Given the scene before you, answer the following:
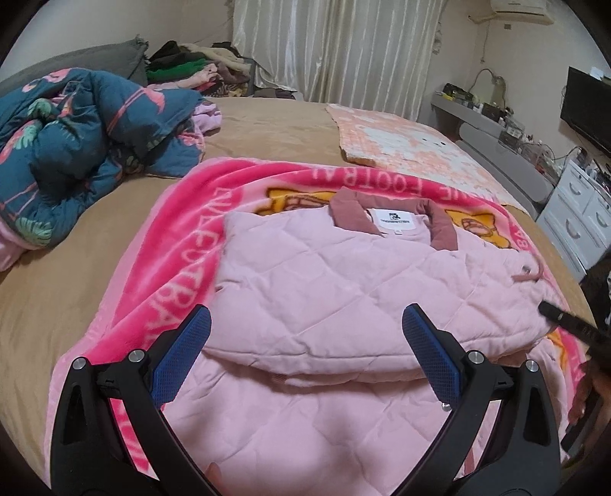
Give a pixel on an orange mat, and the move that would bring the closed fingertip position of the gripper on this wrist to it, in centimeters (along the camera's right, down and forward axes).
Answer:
[401, 141], offset (40.6, -46.2, 73.9)

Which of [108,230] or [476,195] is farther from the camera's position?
[476,195]

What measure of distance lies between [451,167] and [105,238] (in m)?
1.07

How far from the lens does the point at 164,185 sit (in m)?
0.47

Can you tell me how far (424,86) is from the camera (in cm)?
192.1

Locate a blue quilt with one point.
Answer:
(76, 126)

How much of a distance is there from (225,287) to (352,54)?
2.58 metres

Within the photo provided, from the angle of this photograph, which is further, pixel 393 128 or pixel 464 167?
pixel 393 128

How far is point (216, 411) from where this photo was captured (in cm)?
15.4

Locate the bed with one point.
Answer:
(76, 237)

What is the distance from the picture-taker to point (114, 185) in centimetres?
44.3

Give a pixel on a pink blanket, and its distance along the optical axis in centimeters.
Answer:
(172,275), 28.8 centimeters

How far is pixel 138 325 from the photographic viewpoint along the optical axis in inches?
8.28

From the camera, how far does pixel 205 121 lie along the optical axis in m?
0.68

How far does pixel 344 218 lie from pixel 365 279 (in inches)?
5.69

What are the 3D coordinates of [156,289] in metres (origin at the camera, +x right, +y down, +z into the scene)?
(-0.201, 0.063, 0.269)

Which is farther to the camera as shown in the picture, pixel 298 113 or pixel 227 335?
pixel 298 113

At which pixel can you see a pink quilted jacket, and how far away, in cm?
(336, 290), 21.9 cm

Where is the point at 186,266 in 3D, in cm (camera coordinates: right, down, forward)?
(-16.5, 3.3, 29.6)

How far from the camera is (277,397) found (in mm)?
176

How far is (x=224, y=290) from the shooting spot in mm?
217

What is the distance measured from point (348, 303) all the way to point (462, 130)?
2343 millimetres
